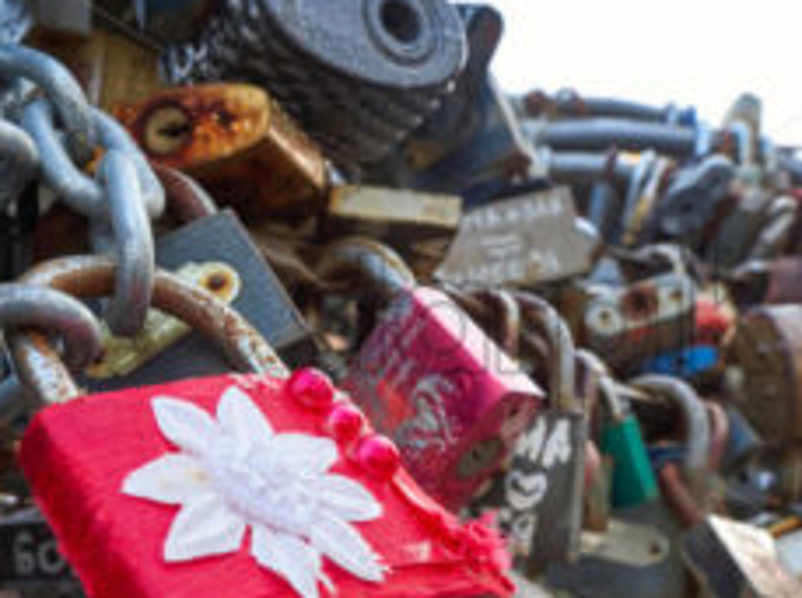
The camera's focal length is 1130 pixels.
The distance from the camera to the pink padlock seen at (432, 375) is 23.6 cm.
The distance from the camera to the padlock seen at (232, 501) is 15.3 cm.
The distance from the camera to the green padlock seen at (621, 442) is 38.9 cm.
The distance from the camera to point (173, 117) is 29.2 cm.
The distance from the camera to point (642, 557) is 42.1 cm.
